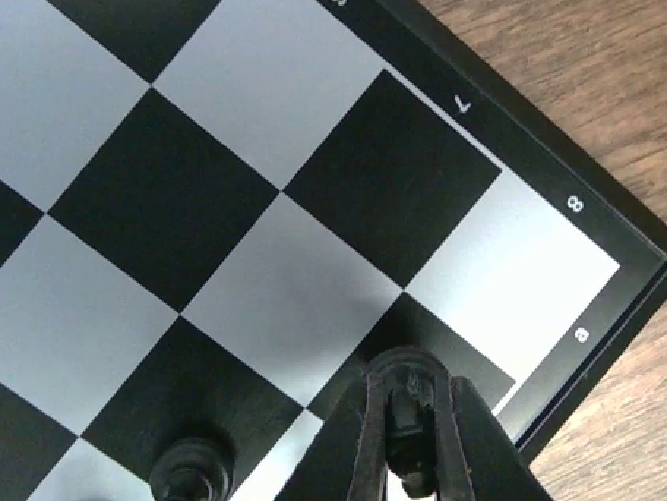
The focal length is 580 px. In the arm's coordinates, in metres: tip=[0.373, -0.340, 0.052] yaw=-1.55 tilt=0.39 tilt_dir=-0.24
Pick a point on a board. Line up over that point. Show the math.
Board: at (231, 176)
Spot straight below the gripper: (411, 411)
Error right in the picture ≈ -0.032 m
Error up in the picture ≈ 0.040 m
Picture right, in the arm's axes = (cos(yaw), sin(yaw)) = (cos(-1.55), sin(-1.55)) = (0.021, -1.000)
Picture up, in the arm's axes = (-sin(yaw), cos(yaw)) = (1.000, 0.021)
Move = error right × picture right + error up × picture up = -0.032 × (0.021, -1.000) + 0.040 × (1.000, 0.021) = (0.039, 0.033) m
Goal = tip + move = (0.373, -0.340) + (0.039, 0.033) = (0.412, -0.307) m
Length of the move = √(0.039² + 0.033²) = 0.051 m
Lined up to begin with (within 0.02 m)? 0.051 ≥ 0.02, so no
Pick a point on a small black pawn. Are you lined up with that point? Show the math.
Small black pawn: at (192, 476)
Spot straight below the gripper: (411, 411)
Error right in the picture ≈ -0.040 m
Error up in the picture ≈ -0.018 m
Picture right, in the arm's axes = (cos(yaw), sin(yaw)) = (cos(-1.55), sin(-1.55)) = (0.021, -1.000)
Picture up, in the arm's axes = (-sin(yaw), cos(yaw)) = (1.000, 0.021)
Move = error right × picture right + error up × picture up = -0.040 × (0.021, -1.000) + (-0.018) × (1.000, 0.021) = (-0.019, 0.040) m
Goal = tip + move = (0.373, -0.340) + (-0.019, 0.040) = (0.354, -0.300) m
Length of the move = √((-0.019)² + 0.040²) = 0.044 m
Lined up (within 0.02 m)? 0.044 ≥ 0.02, so no
